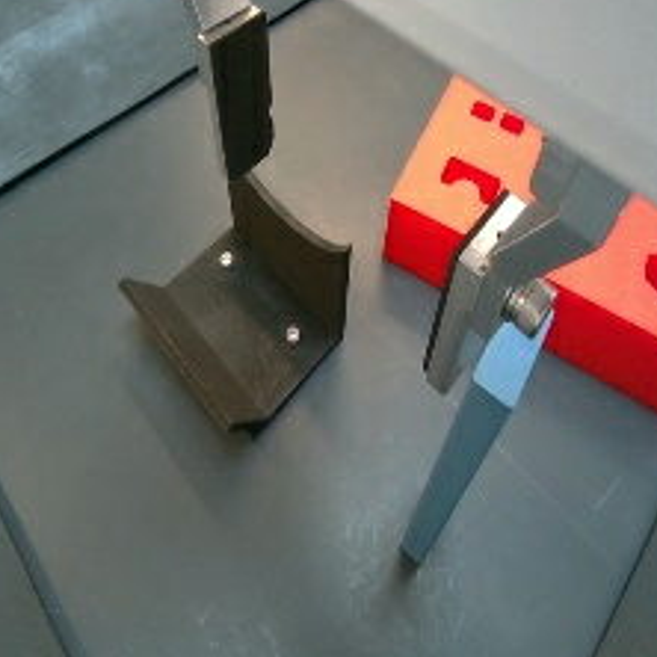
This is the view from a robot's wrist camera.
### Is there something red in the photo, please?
Yes, there is.

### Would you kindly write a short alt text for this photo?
A robot gripper's view of a dark cradle and a red block with cut-outs on a grey surface.

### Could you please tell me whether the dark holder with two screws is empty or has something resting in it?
It is empty.

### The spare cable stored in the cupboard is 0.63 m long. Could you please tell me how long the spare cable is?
0.63 m

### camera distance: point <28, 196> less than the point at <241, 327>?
Nope

